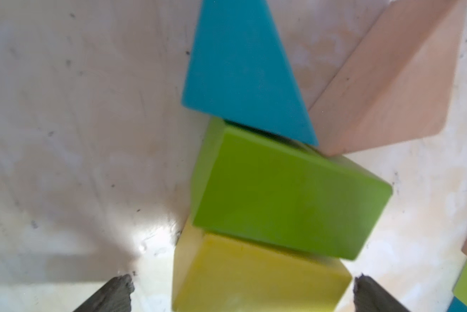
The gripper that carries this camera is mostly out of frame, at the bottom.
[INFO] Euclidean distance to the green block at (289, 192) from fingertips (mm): 50
